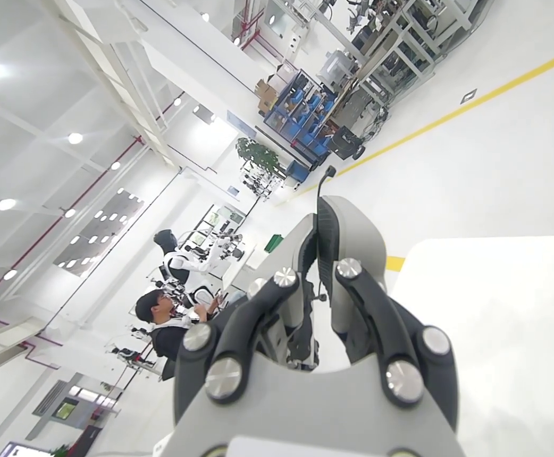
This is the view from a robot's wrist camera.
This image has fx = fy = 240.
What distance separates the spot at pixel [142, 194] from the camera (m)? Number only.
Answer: 6.92
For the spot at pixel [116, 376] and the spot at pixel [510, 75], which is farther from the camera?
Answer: spot at pixel [116, 376]
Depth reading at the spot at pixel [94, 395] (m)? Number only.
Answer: 5.83
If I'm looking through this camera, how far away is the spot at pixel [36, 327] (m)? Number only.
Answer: 6.15
